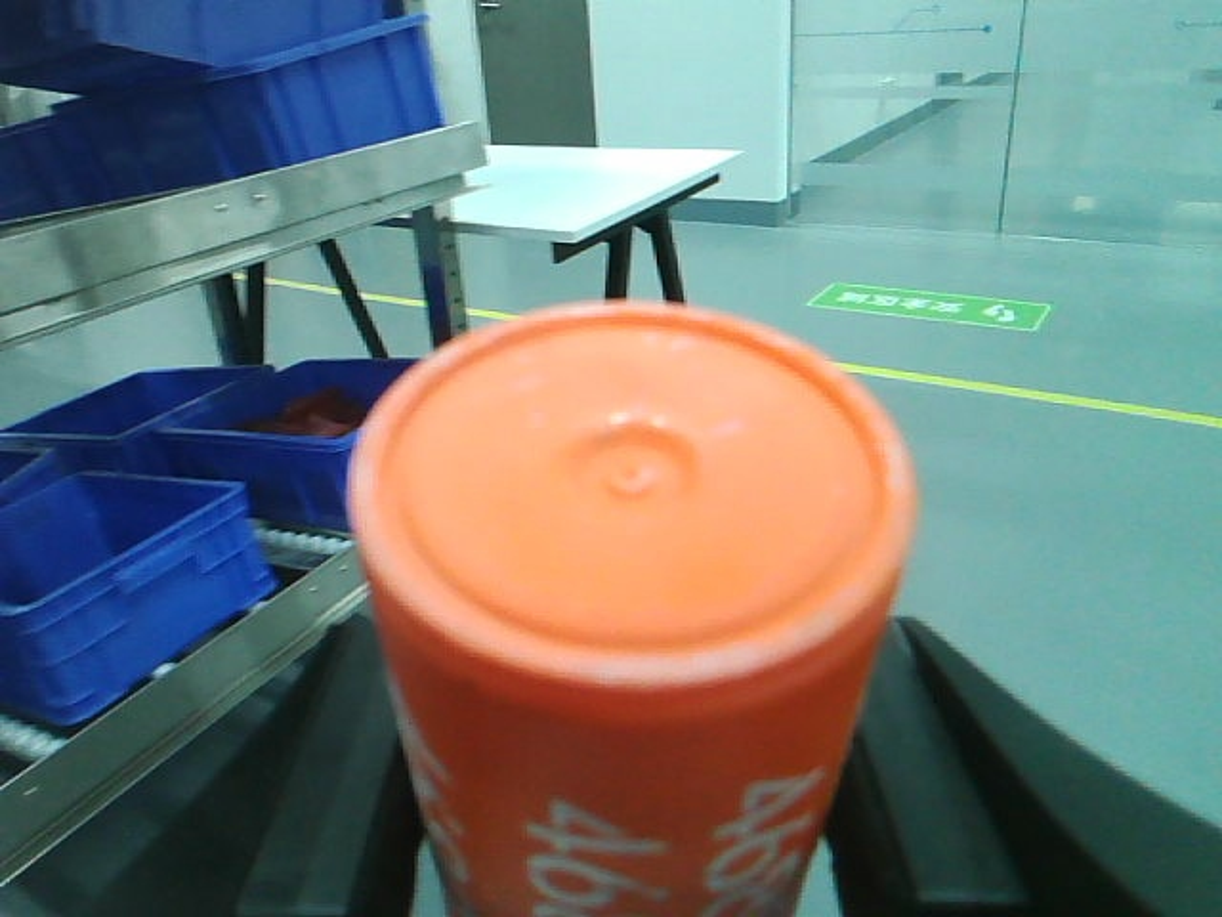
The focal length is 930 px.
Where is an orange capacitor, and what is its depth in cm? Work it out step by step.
Pixel: (634, 514)
Edges: (377, 610), (886, 610)
Size in the image = 886 - 377 = 509 px
Real size ~ 4.1 cm
Distance from the camera = focal length * real size / size in the image = 930 * 4.1 / 509 = 7.5 cm
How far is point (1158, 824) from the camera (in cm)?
7.2
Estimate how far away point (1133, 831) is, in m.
0.07
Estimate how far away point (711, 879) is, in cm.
8.2
